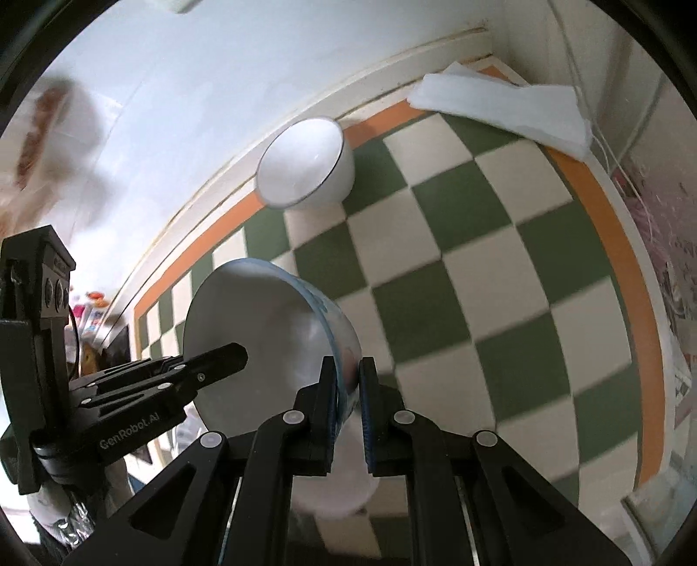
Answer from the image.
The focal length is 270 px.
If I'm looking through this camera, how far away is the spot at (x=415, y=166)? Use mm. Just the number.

242

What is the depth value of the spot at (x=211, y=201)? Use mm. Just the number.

369

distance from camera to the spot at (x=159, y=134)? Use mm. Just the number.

228

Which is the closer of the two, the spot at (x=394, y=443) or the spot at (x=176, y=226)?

spot at (x=394, y=443)

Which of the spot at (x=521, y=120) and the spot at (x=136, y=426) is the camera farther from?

spot at (x=521, y=120)

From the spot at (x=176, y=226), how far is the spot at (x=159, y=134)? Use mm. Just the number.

194

